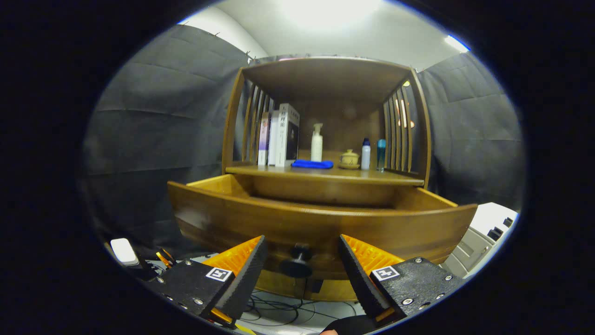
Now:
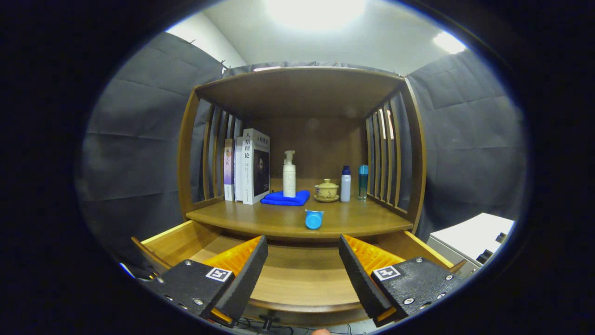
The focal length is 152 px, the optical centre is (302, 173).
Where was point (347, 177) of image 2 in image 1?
[367, 147]
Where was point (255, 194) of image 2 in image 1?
[287, 158]
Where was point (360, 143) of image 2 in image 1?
[379, 123]
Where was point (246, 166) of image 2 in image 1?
[281, 133]
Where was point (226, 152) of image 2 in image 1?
[262, 123]
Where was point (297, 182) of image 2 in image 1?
[323, 151]
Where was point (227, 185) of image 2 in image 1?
[261, 151]
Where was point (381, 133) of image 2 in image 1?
[396, 114]
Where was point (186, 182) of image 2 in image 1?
[229, 141]
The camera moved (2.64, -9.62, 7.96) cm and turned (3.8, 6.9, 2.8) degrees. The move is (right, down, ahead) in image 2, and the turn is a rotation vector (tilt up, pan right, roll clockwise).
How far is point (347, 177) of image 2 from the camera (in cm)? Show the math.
Match in image 1: (367, 147)
Lens distortion: too large to triangulate
Depth by eye: about 48.1 cm
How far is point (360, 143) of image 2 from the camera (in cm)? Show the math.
Match in image 1: (379, 123)
Lens distortion: too large to triangulate
Depth by eye: about 58.6 cm
